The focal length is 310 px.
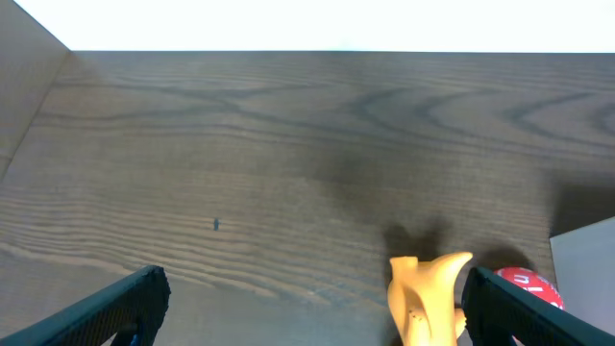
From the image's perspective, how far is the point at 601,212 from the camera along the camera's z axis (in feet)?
1.090

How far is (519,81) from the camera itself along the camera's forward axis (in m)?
0.406

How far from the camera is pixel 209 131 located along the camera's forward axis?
447 millimetres

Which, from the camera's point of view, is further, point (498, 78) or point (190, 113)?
point (190, 113)

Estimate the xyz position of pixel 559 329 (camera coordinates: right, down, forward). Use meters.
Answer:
(0.048, 0.030, 0.059)

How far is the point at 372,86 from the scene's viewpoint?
1.430ft

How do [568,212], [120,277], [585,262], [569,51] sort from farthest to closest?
[569,51] → [120,277] → [568,212] → [585,262]

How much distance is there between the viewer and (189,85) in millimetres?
486

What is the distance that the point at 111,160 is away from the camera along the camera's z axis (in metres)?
0.453

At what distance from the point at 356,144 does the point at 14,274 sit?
1.570ft

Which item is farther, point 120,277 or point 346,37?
point 346,37

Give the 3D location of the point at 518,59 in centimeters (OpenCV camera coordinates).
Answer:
(28.3, -15.5, 41.8)

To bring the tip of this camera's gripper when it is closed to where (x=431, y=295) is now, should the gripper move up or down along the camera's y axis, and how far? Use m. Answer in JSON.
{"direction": "down", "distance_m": 0.073}

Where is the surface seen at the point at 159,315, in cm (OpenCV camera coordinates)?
(-4.6, 4.4, 9.6)

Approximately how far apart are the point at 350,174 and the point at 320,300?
15.1cm

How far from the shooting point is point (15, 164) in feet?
1.563

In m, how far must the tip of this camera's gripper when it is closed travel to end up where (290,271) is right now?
0.274

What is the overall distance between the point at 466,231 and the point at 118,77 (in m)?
0.569

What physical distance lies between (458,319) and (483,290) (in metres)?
0.252

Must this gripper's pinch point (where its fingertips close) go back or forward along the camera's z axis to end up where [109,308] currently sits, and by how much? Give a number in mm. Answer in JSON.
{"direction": "back", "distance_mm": 22}

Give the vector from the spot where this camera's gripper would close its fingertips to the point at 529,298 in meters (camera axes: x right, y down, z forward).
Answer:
(0.051, -0.005, -0.025)

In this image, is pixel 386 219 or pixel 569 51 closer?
pixel 386 219

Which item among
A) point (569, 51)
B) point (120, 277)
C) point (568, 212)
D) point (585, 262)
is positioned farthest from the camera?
point (569, 51)

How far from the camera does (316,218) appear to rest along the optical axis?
1.232 feet

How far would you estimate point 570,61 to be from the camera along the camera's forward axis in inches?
15.98

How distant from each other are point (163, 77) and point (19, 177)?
26.1cm

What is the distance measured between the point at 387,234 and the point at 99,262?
1.187 feet
